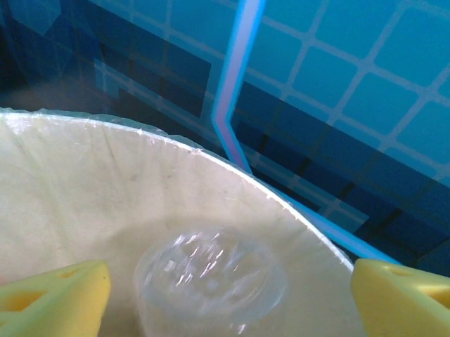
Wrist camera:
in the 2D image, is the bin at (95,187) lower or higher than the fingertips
higher
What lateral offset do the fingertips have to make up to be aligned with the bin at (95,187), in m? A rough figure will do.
left 0.07 meters
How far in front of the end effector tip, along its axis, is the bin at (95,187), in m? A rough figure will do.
approx. 0.06 meters
